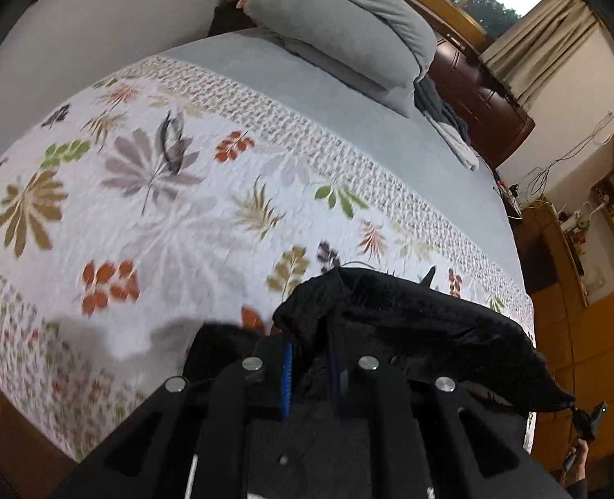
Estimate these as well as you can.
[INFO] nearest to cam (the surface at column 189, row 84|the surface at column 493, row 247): the surface at column 189, row 84
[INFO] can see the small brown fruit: 0
